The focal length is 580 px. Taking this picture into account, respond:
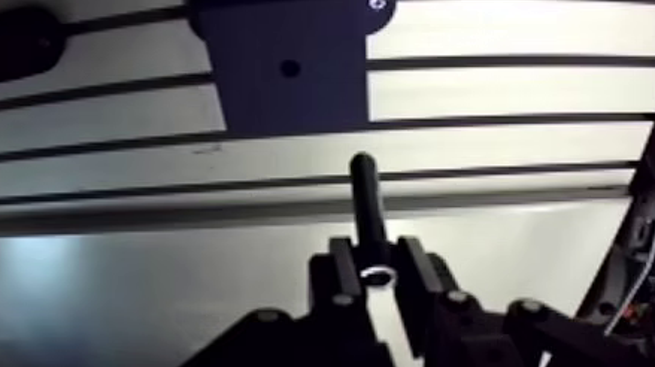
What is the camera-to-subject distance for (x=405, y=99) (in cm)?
37.2

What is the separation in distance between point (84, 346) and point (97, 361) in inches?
1.55

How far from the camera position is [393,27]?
333 mm

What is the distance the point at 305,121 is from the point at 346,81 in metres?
0.03

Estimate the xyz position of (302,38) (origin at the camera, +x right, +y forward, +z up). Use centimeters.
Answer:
(-1.1, 25.7, 6.7)

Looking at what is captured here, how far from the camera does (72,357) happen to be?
2.006 feet

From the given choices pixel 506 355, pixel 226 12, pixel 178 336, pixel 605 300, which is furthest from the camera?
pixel 178 336

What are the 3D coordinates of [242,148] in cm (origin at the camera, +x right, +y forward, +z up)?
(-6.0, 40.0, 2.5)

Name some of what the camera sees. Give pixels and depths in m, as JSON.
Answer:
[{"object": "bolt", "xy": [364, 208], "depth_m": 0.184}]

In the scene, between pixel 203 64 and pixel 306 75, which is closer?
pixel 306 75

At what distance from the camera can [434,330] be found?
13.6 centimetres

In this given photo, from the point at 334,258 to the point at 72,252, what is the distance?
1.238 ft

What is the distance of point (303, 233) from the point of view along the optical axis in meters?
0.45

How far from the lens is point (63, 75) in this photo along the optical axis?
346 millimetres

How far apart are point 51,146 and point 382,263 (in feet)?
1.05

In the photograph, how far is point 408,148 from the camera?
1.326ft

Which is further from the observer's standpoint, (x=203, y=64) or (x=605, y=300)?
(x=605, y=300)

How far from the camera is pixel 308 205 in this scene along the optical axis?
44.4cm
